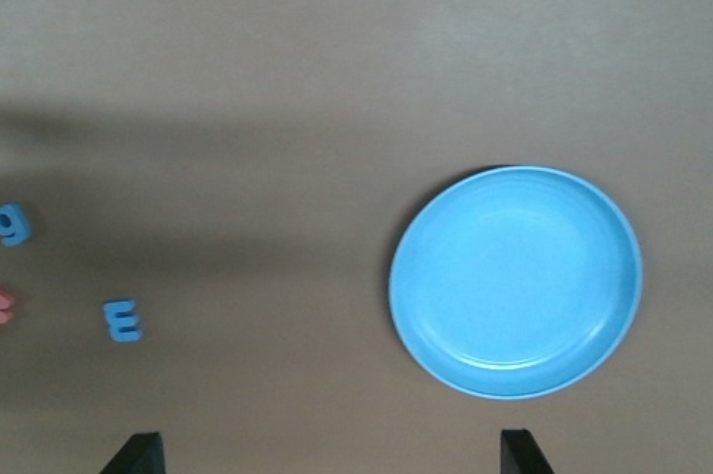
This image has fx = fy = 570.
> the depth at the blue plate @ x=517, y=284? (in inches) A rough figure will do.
18 inches.
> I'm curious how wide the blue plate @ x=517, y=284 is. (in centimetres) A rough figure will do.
20 centimetres.
